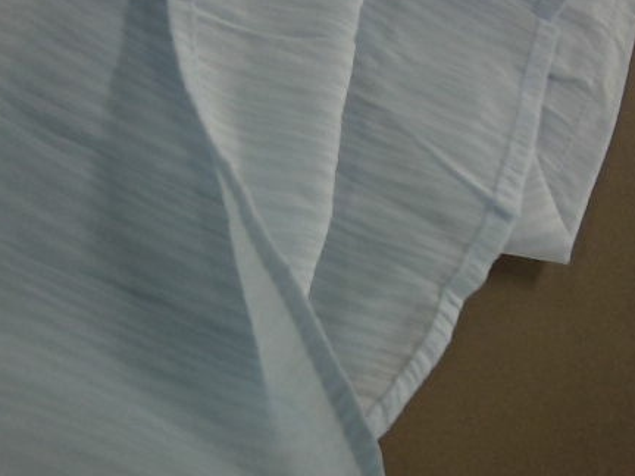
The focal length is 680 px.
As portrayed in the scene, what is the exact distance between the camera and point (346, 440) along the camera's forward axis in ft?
0.585

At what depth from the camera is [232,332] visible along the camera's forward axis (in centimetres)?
19.3

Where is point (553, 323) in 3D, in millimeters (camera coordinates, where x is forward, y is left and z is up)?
(227, -78, -28)

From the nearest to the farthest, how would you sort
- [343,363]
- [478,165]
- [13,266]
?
1. [13,266]
2. [343,363]
3. [478,165]

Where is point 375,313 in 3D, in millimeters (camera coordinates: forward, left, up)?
(207, -17, -23)

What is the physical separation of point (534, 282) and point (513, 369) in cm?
3.0

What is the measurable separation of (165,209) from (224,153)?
0.024 meters

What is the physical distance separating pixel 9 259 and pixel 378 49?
127 millimetres

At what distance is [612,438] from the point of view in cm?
22.6

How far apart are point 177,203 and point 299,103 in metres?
0.049

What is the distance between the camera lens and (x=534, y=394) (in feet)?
0.724

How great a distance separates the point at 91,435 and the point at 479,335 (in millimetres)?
118

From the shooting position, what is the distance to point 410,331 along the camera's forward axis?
0.209m

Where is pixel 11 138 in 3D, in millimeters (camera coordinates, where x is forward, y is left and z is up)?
(183, 83, 27)

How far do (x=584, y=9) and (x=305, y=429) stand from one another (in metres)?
0.180

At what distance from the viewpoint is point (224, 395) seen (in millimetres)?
190

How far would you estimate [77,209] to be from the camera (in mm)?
186

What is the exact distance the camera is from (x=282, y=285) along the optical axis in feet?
0.631

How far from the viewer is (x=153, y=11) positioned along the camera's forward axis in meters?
0.199

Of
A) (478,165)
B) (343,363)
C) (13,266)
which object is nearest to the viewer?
(13,266)

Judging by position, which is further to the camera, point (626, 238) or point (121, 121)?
point (626, 238)

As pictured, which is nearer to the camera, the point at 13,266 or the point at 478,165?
the point at 13,266
